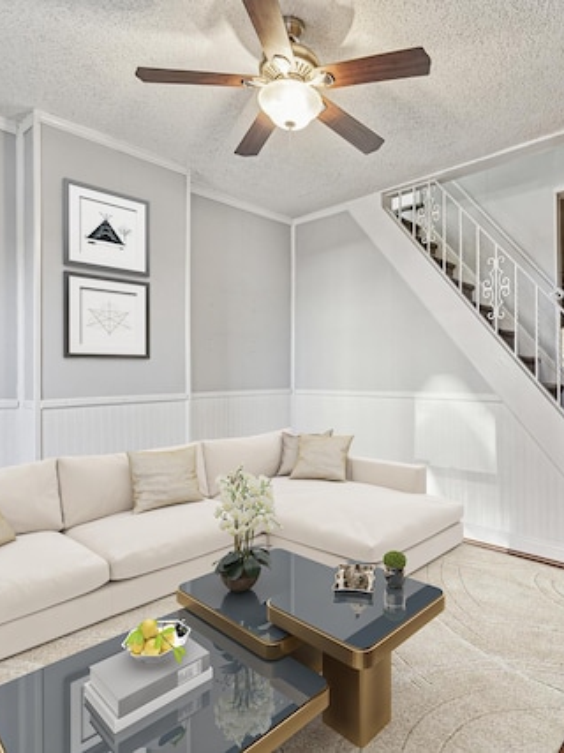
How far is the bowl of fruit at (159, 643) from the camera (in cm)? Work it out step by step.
Endpoints: (122, 640), (188, 639)
True span ≈ 21.5 cm
Span in pixels = sqrt((188 - 122)^2 + (640 - 639)^2) = 66 px
Focal length ≈ 480 px
Depth = focal length * true span / span in pixels = 480 * 21.5 / 66 = 156.4 cm
